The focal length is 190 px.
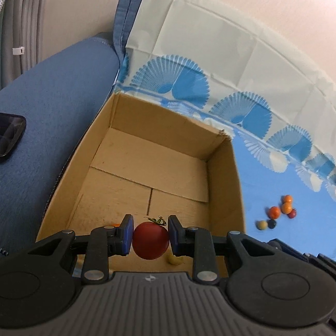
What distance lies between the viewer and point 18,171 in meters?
0.189

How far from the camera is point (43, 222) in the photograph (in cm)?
17.2

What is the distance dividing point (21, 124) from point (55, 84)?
5.70 inches

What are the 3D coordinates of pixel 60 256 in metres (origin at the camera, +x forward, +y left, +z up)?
(0.064, 0.044, -0.037)

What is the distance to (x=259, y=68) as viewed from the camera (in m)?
0.554

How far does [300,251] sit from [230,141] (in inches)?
16.86

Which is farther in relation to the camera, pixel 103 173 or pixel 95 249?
pixel 103 173

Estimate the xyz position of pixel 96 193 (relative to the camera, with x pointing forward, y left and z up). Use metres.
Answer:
(0.332, 0.130, -0.047)

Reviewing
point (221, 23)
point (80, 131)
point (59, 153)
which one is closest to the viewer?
point (59, 153)

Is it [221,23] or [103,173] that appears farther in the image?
[221,23]

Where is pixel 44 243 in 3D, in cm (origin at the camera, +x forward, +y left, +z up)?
(7.4, 5.9, -3.6)

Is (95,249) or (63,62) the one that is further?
(63,62)

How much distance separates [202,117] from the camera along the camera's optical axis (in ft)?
2.162

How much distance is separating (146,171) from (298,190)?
0.625 metres

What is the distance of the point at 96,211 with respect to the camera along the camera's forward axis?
0.313 metres

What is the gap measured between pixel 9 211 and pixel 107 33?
70.6cm

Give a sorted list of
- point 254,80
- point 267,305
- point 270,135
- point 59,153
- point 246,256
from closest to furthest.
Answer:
point 267,305 < point 246,256 < point 59,153 < point 254,80 < point 270,135

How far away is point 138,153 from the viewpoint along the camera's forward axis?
0.429 metres

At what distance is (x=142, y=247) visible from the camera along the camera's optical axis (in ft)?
0.416

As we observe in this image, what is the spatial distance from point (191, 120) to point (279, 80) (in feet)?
1.495

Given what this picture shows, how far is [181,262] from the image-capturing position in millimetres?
309

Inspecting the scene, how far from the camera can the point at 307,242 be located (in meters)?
0.492

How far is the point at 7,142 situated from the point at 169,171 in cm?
32.7
